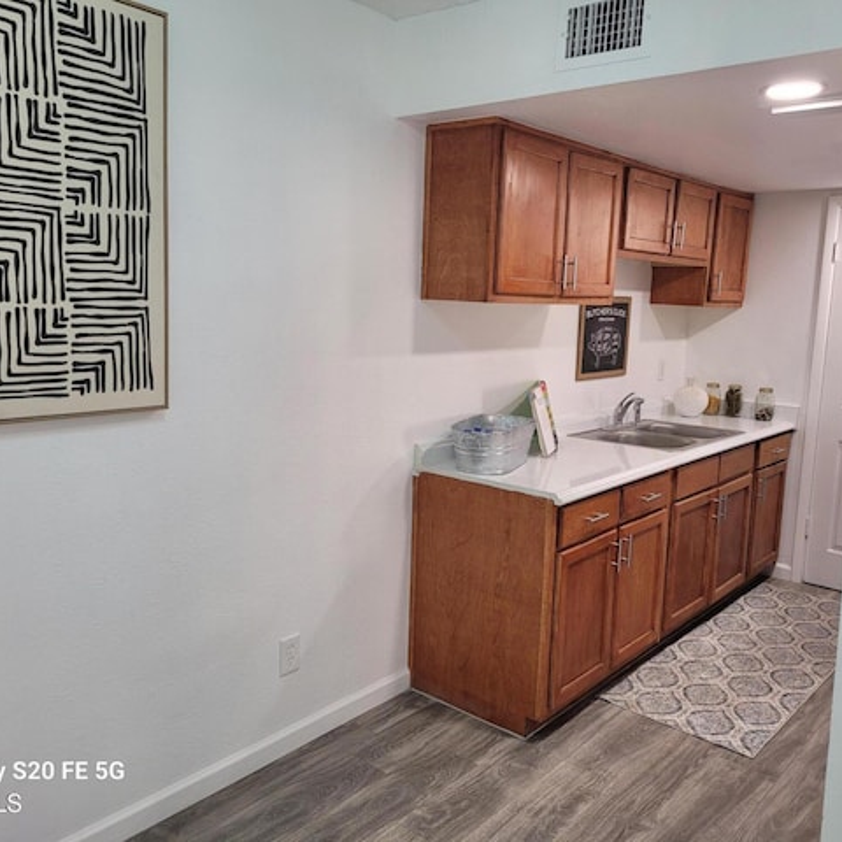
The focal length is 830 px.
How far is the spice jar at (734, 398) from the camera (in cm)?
462.5
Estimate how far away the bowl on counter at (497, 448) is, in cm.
296.1
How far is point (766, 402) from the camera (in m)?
4.53
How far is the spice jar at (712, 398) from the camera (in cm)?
468.4
